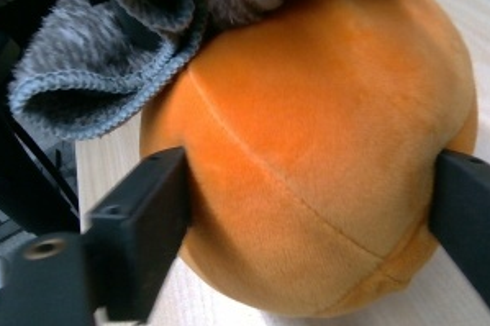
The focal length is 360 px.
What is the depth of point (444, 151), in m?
0.089
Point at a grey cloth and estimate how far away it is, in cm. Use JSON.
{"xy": [89, 79], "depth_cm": 9.0}
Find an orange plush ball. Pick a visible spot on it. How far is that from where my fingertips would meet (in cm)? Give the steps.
Where the fingertips would meet: at (301, 163), depth ~ 11.2 cm
Orange plush ball: at (318, 105), depth ~ 9.2 cm
Forward = object depth - fingertip depth = 9.2 - 11.2 = -2.0 cm
Right of the fingertips ~ 0.3 cm
Down from the fingertips ~ -1.6 cm
Distance = sqrt(forward**2 + right**2 + down**2) = sqrt((-2.0)**2 + 0.3**2 + (-1.6)**2) = 2.6 cm
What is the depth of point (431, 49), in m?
0.103
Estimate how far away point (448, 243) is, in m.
0.086
